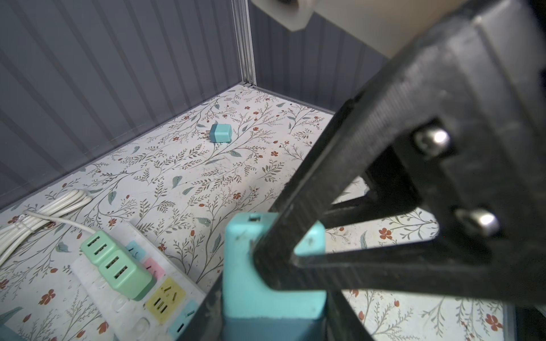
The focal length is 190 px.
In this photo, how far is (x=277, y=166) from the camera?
1.315ft

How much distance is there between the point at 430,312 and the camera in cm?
22.7

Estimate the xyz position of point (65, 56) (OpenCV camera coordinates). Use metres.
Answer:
(-0.404, -0.208, 0.372)

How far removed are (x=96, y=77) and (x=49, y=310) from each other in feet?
1.346

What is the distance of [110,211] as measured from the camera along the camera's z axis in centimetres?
34.4

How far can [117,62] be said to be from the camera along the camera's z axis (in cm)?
43.6

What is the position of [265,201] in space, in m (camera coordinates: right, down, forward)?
(-0.014, 0.052, 0.343)

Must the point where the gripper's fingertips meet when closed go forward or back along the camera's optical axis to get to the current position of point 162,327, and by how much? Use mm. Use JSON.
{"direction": "forward", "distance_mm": 110}

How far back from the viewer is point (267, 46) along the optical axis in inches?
25.05

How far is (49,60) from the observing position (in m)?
0.360

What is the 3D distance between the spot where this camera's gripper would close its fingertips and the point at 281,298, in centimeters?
2.4

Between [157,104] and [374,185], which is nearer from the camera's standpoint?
[374,185]

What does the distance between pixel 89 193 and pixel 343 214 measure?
48.1 centimetres

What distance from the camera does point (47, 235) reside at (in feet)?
1.045

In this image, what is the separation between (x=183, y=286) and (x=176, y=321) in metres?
0.033

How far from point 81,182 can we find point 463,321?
2.151ft

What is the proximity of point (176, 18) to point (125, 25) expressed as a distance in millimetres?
124

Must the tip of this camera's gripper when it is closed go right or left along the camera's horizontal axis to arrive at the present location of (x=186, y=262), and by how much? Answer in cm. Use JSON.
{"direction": "left", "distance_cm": 12.6}

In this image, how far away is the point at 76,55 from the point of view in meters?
0.384

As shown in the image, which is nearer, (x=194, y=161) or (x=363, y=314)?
(x=363, y=314)

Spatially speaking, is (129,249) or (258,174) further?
(258,174)

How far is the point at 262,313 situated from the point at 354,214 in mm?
67

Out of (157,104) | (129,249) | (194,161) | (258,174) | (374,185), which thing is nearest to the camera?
(374,185)

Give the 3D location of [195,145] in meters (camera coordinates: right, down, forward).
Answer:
(-0.188, -0.057, 0.463)

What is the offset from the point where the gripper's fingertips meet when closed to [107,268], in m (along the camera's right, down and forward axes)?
(-0.178, 0.048, 0.111)

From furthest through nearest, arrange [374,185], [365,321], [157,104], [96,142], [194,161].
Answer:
1. [157,104]
2. [96,142]
3. [194,161]
4. [365,321]
5. [374,185]

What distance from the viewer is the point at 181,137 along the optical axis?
484 mm
